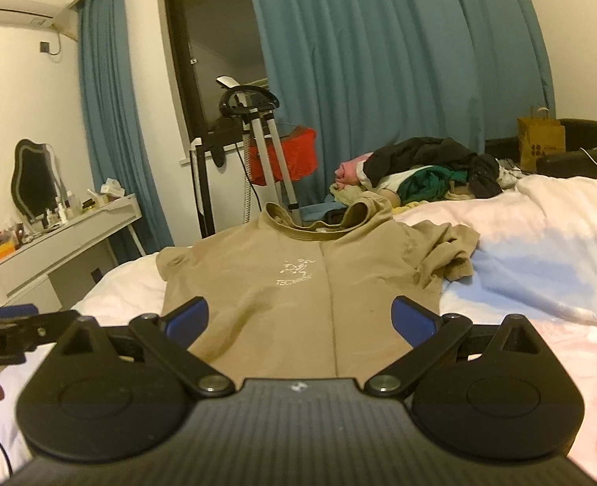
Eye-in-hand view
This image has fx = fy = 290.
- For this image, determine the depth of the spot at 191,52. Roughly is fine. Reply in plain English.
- I'd estimate 1528 millimeters.
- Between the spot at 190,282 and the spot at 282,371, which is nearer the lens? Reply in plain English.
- The spot at 282,371 is closer to the camera.
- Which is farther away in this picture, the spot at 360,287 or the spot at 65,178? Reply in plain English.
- The spot at 65,178 is the more distant one.
